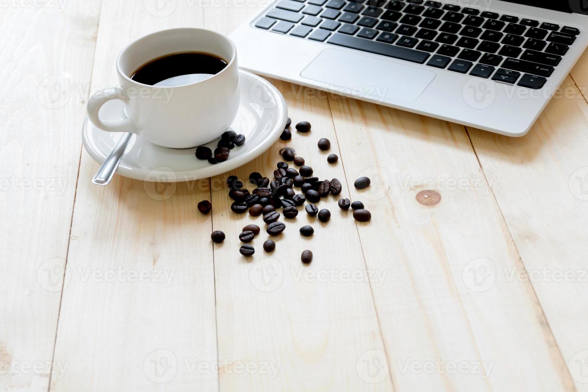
Operator: More than 5 centimeters wide: is that true of the white coffee cup? True or false?
Robot: True
Operator: I'd like the real length of the laptop key near (379,48), please. Report lengths in centimeters. Leave out the unit.
Robot: 8.3
Operator: What's the real length of the shift key near (527,67), longest dimension in centimeters? Leave out the unit.
Robot: 4.0
Operator: What depth does the camera see the metal spoon at in centimeters? Leave out the unit.
Robot: 61.4
